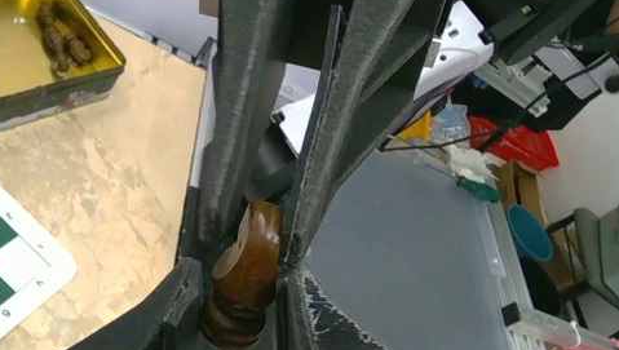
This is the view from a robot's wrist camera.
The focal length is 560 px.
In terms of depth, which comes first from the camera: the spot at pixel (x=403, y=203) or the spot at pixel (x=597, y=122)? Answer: the spot at pixel (x=403, y=203)
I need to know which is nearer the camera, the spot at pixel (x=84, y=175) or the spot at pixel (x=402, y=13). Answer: the spot at pixel (x=402, y=13)
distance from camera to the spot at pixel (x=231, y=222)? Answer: ~13.0 cm
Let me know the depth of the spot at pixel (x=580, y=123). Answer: ~305.4 cm
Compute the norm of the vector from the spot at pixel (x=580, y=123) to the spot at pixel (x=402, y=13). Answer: ~326.8 cm
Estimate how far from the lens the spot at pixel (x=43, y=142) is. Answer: ~52.9 cm
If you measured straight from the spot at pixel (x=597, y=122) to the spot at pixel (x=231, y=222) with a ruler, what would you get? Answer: ~322.2 cm
